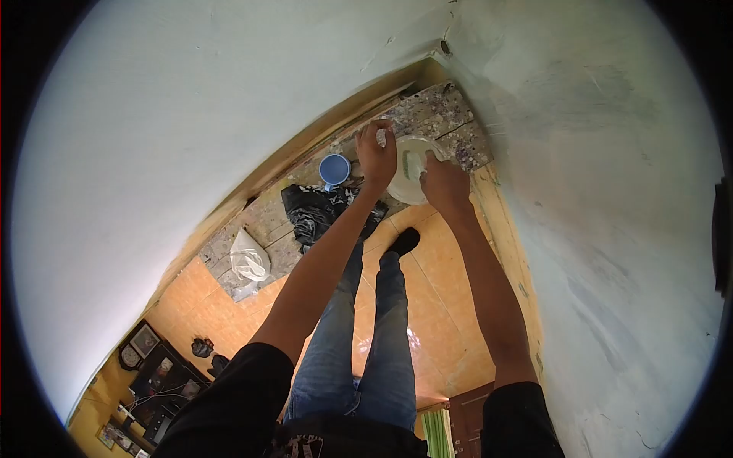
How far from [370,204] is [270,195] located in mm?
376

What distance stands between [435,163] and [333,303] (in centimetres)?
53.6

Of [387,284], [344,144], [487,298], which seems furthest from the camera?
[387,284]

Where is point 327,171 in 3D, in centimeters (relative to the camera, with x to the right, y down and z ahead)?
(-11.9, -17.7, 60.0)

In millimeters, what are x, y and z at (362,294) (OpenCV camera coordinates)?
(-54, 333, 1349)

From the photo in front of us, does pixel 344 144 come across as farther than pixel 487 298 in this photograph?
Yes

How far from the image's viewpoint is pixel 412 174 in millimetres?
516

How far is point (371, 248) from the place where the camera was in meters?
1.21

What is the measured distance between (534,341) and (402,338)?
1002 millimetres

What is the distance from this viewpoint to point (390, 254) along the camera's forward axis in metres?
1.14

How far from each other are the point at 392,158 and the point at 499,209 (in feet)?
2.02

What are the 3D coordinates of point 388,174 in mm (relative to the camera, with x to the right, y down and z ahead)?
(31, -116, 421)

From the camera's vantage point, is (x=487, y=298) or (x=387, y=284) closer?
(x=487, y=298)

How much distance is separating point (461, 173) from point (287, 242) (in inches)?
21.36

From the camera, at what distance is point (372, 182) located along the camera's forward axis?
1.381 ft

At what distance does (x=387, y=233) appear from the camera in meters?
1.16

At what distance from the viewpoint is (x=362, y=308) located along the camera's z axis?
4.497 feet

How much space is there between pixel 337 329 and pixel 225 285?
506mm

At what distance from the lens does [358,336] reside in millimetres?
1427

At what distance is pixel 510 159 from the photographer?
50.7cm

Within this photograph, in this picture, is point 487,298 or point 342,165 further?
point 342,165

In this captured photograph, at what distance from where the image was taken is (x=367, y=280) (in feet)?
4.17

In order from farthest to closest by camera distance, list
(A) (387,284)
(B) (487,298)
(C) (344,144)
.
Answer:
(A) (387,284)
(C) (344,144)
(B) (487,298)
